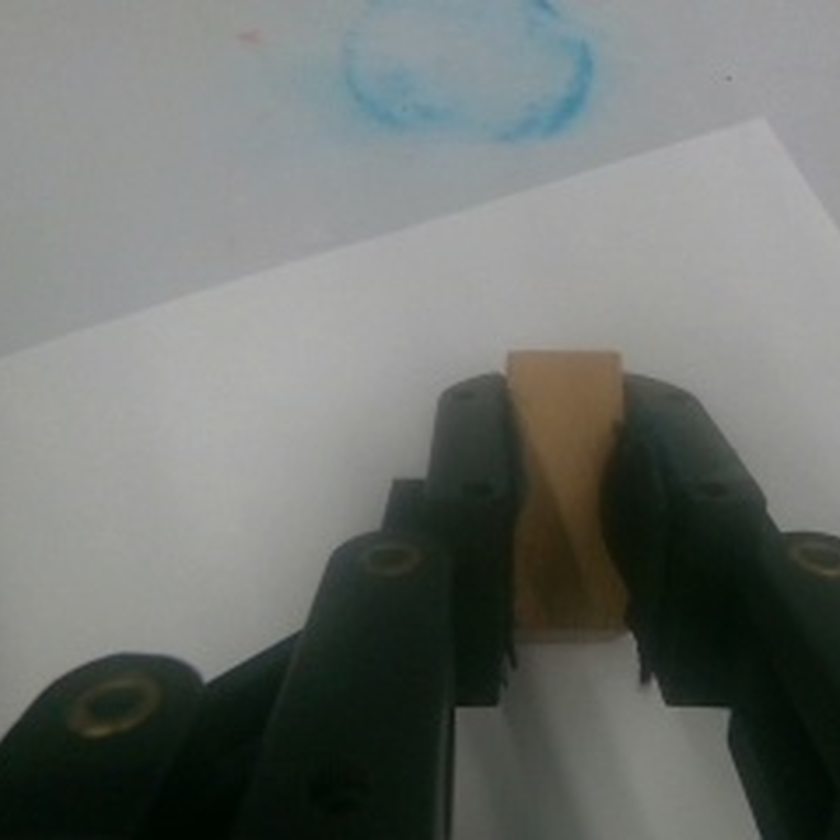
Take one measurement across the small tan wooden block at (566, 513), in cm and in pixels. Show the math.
Real size ≈ 3.6 cm
Edge pixels: (564, 354), (569, 638)
Size in pixels = √((569 − 564)² + (638 − 354)²) = 284 px
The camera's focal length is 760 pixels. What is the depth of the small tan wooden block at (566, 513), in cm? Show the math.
Depth = focal length × real size / size in pixels = 760 × 3.6 / 284 = 9.6 cm
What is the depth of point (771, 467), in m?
0.120
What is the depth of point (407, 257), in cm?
13.0
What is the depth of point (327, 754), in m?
0.052
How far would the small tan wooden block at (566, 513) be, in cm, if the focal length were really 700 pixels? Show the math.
Depth = focal length × real size / size in pixels = 700 × 3.6 / 284 = 8.9 cm
